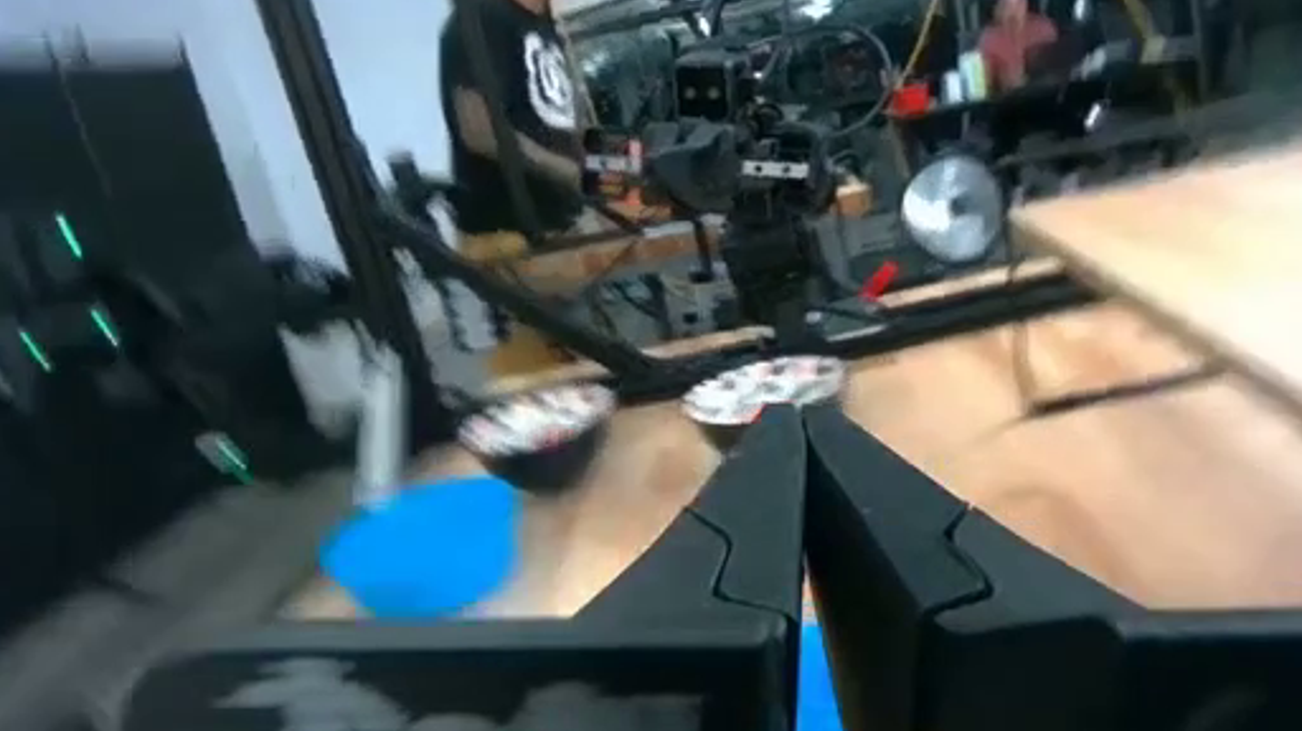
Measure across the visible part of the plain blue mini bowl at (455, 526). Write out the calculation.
True size ≈ 11.4 cm
Edges: (320, 563), (515, 541)
Apparent size = √((515 − 320)² + (563 − 541)²) = 196 px
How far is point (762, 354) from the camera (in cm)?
77.9
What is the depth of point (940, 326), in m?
0.76
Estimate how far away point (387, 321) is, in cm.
75.5
